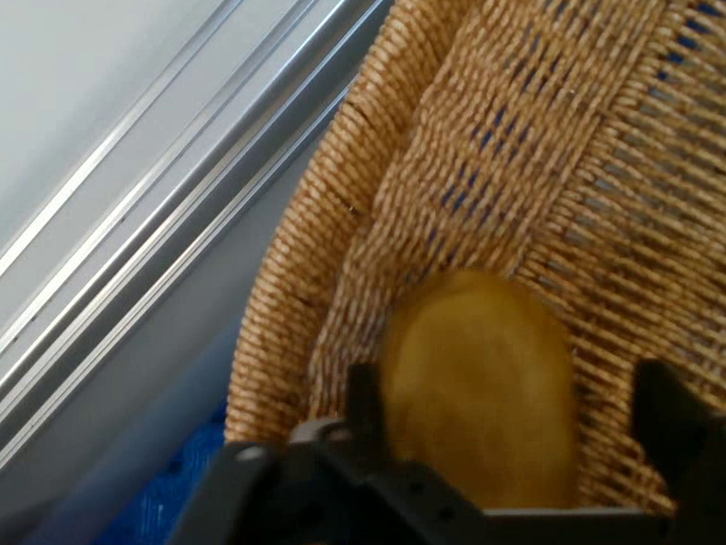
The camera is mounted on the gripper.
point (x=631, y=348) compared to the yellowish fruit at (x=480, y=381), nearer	yellowish fruit at (x=480, y=381)
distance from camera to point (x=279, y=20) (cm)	29.1
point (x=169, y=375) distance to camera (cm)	32.5
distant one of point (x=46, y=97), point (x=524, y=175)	point (x=46, y=97)
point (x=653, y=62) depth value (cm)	21.8
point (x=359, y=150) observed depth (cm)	19.1
